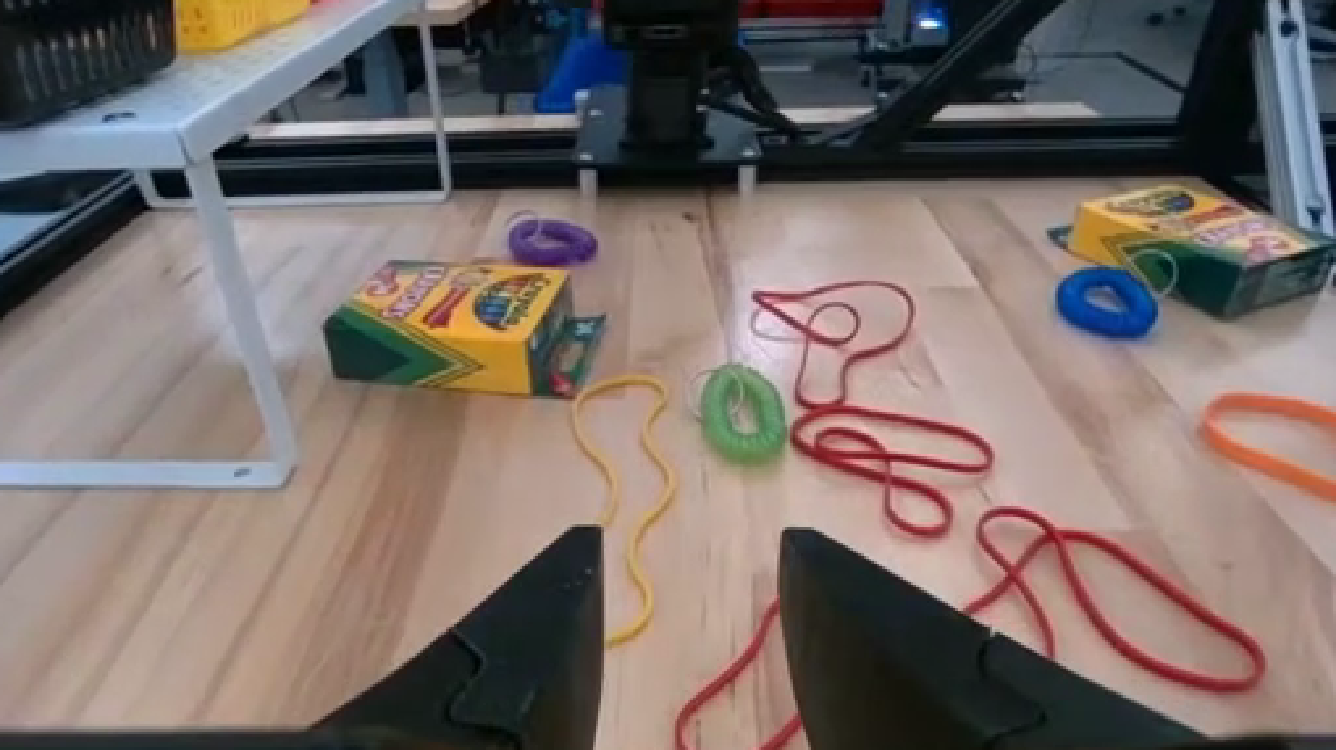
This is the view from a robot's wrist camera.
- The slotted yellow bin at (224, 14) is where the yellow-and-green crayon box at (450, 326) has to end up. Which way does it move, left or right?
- left
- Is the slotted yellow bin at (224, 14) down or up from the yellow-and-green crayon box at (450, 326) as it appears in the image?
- up
